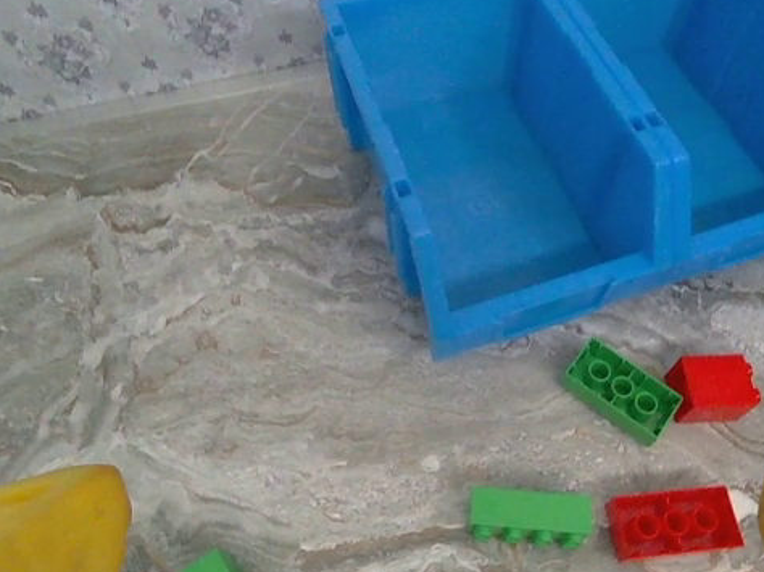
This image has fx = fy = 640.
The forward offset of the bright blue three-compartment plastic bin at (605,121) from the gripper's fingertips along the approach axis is 33 cm.
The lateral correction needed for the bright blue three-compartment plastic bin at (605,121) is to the right.
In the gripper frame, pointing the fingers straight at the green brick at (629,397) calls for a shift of 11 cm right and 16 cm down.
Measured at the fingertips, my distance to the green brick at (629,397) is 31 cm.
